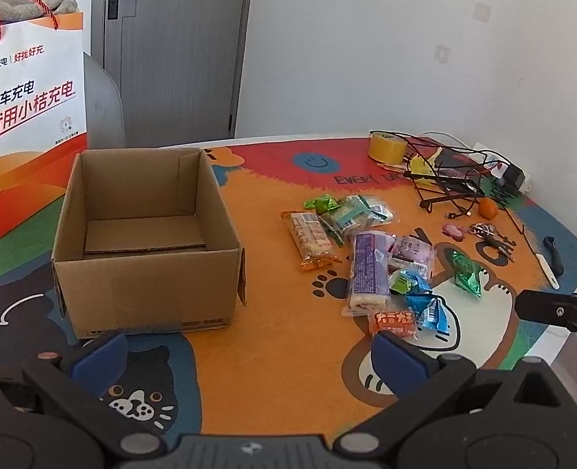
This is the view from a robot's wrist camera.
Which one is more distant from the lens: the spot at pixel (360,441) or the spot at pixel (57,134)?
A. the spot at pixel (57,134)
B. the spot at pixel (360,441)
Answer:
A
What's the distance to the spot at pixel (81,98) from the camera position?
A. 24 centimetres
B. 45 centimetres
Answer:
B
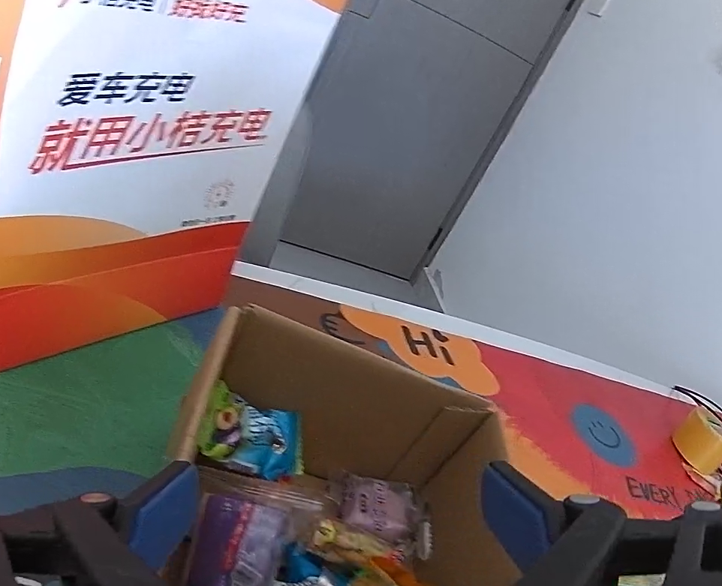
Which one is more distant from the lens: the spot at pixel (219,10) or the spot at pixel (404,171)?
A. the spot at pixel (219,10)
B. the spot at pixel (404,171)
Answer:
B
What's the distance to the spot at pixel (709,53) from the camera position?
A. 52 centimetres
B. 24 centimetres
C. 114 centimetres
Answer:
C
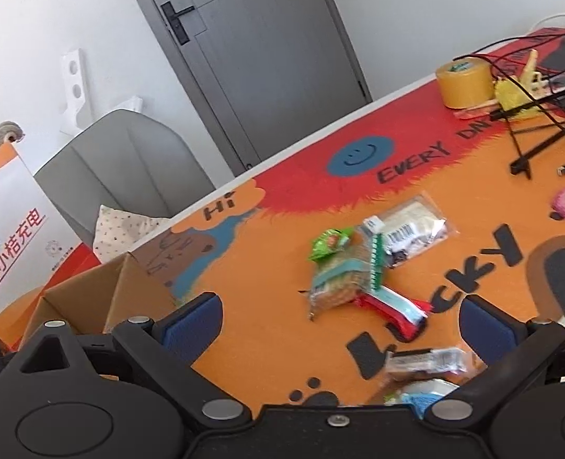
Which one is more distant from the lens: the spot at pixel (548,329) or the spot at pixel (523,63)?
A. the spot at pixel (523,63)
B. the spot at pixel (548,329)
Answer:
A
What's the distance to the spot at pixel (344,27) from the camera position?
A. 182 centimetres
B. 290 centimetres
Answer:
A
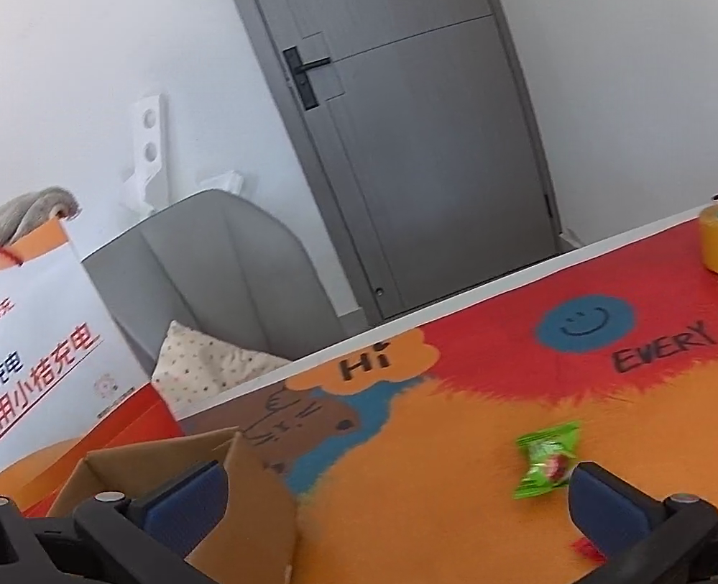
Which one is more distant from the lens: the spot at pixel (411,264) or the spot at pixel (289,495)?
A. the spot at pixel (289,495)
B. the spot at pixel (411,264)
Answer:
B
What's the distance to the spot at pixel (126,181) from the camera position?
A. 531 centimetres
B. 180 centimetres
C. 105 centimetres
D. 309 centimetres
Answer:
B
